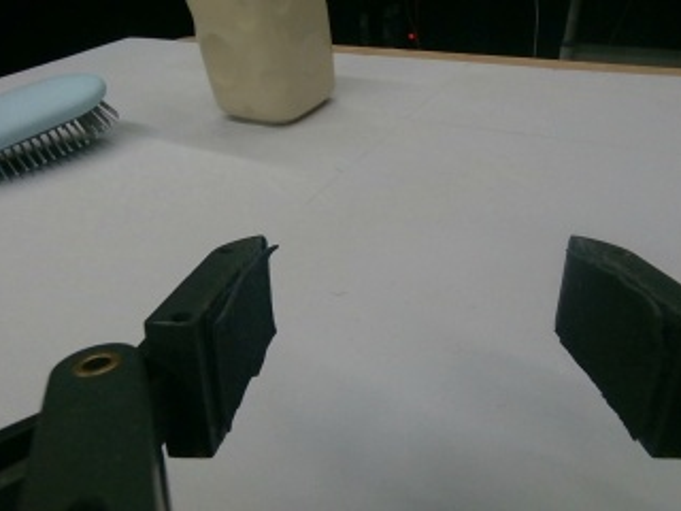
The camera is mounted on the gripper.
The offset in depth of point (126,190) relative to point (145,258) is 64 millimeters.
The offset in depth of point (98,218) relative to point (628,320) is 201 millimeters.
The offset in depth of point (520,182) relative to point (203,373) is 185 millimeters.
Straight-line distance, point (126,190) to point (98,218): 32 millimeters.
The distance from the camera to point (579,484) comes out to 126 millimeters.
The 3D distance between point (628,320) and point (203,373) comes to 71 millimeters.
